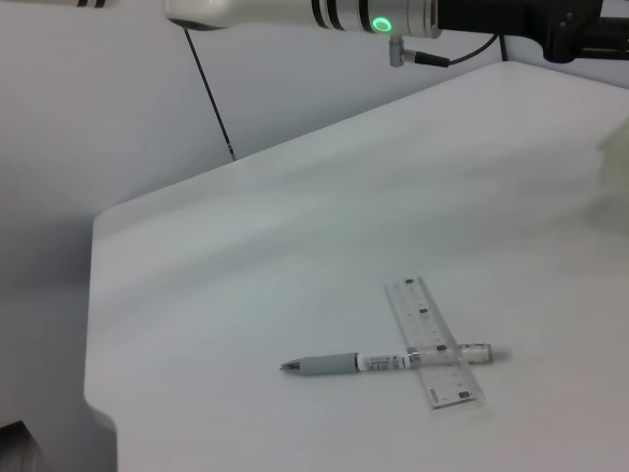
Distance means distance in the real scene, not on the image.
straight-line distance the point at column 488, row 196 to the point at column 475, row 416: 10.3 inches
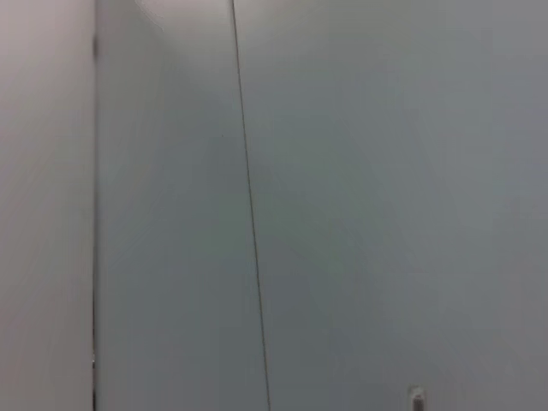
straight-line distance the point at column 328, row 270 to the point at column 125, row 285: 16.0 inches
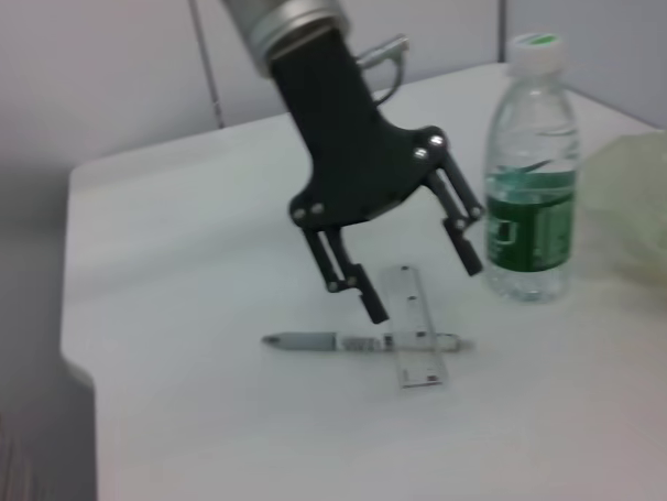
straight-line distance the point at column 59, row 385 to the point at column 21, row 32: 18.4 inches
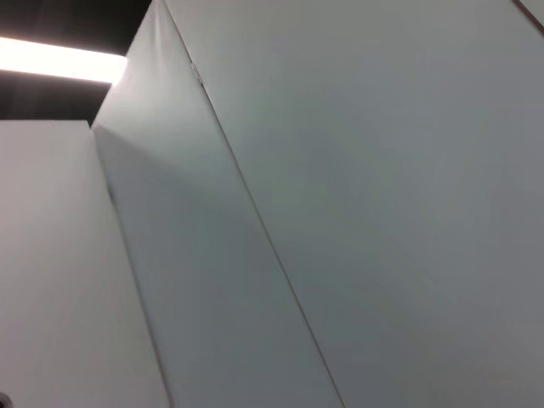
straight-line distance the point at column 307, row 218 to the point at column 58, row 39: 122.2 inches
